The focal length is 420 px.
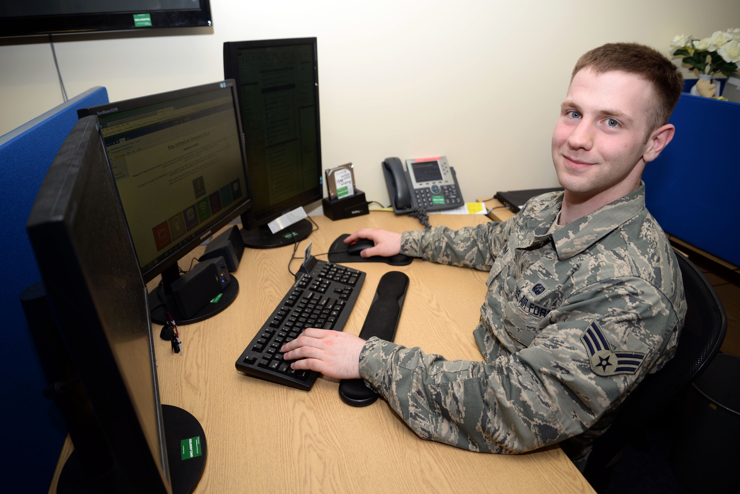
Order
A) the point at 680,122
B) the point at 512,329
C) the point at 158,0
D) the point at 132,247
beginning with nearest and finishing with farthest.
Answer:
the point at 132,247
the point at 512,329
the point at 158,0
the point at 680,122

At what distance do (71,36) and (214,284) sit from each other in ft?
2.80

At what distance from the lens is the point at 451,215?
1663mm

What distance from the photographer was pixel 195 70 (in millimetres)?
1365

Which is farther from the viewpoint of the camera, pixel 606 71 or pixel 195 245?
pixel 195 245

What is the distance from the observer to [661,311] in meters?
0.72

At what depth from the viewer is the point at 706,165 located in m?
1.38

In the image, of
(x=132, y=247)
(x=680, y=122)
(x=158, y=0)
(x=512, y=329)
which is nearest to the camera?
(x=132, y=247)

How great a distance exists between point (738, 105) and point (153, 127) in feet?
5.34

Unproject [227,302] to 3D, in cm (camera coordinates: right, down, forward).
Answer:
(-37, 14, 109)

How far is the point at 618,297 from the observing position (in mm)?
734

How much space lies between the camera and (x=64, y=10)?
1159 mm

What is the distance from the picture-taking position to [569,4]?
1.59 meters

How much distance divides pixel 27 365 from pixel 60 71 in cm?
93

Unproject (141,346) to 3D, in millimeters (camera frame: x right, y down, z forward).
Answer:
(-309, 134, 573)

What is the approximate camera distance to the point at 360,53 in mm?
1488

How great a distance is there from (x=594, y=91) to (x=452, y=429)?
28.5 inches

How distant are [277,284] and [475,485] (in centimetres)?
72

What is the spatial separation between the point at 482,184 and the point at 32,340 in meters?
1.61

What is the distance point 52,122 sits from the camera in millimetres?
846

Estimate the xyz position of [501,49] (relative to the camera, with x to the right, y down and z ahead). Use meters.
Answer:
(0.50, -0.75, 1.61)

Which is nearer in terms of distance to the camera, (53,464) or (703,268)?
(53,464)

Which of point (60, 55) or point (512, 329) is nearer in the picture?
point (512, 329)
